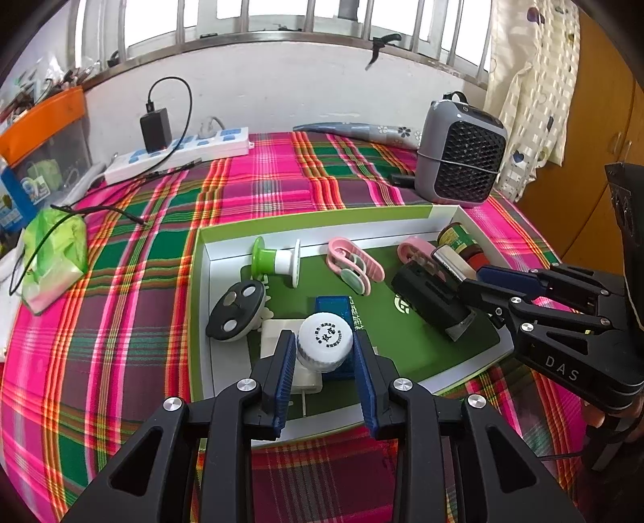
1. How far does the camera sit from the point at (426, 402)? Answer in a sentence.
The distance between the lens and the point at (426, 402) is 6.7 cm.
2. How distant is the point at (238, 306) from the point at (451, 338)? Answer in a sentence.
In the real scene, the point at (451, 338) and the point at (238, 306) are separated by 14.7 cm, point to point.
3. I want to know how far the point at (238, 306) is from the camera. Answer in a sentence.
The point at (238, 306) has a depth from the camera of 14.1 cm.
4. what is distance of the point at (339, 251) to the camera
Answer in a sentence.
Along the camera's viewing axis, the point at (339, 251) is 18.3 cm out.
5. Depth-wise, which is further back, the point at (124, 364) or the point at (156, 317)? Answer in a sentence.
Between the point at (124, 364) and the point at (156, 317), the one lying at greater depth is the point at (156, 317).
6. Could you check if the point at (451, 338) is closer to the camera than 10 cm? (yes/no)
No.
